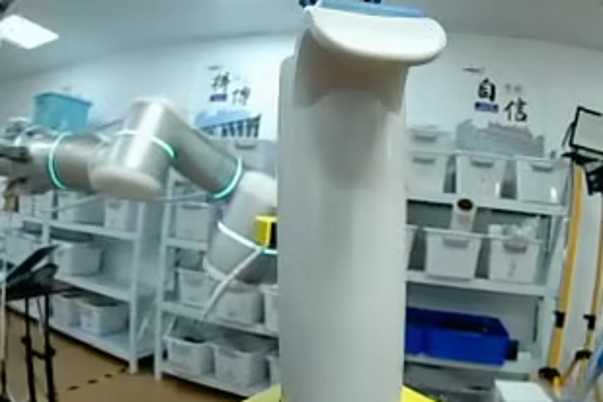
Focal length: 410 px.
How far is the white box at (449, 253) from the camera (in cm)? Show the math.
Actual size: about 25.3 cm
Edges: (426, 251), (476, 257)
Size in pixels = sqrt((476 - 426)^2 + (257 - 251)^2) = 50 px
Distance from the camera = focal length * actual size / size in pixels = 410 * 25.3 / 50 = 207.5 cm
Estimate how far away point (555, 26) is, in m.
2.20
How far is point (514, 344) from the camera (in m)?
2.03
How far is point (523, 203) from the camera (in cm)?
194.7
